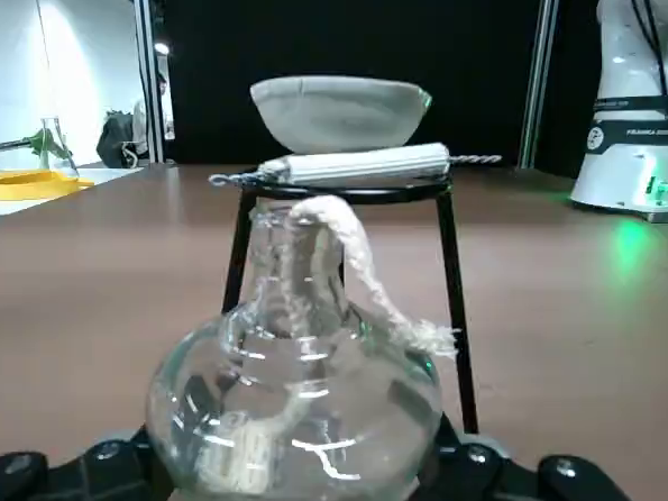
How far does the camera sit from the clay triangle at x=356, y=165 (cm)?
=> 13.9 cm
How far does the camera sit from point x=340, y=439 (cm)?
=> 9.9 cm
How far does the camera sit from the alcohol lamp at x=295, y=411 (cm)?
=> 10.0 cm
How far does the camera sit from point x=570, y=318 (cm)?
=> 34.2 cm
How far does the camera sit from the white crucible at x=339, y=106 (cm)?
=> 13.2 cm
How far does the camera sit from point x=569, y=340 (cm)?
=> 30.6 cm
